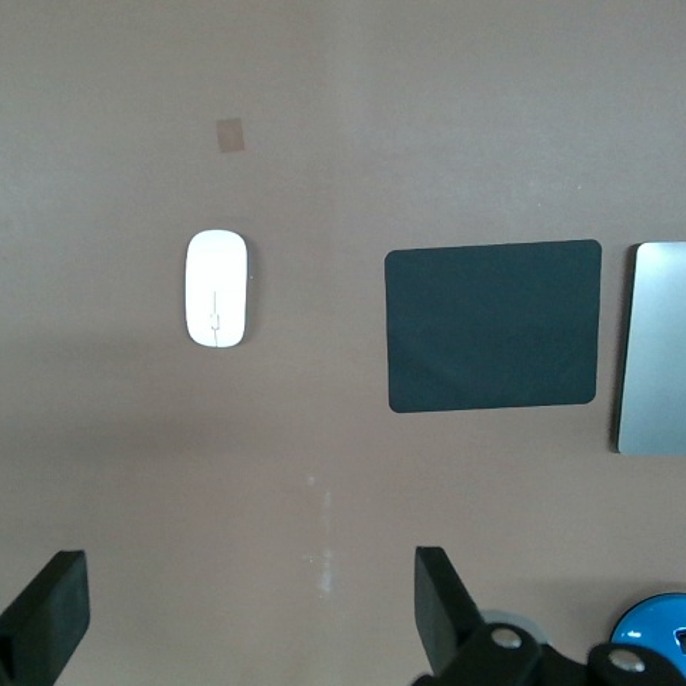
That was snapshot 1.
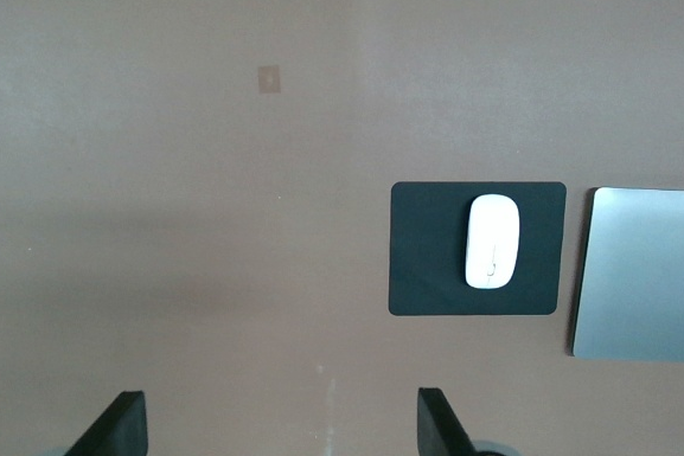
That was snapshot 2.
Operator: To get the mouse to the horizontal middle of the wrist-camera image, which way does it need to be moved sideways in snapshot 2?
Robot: left
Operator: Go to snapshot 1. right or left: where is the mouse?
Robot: left
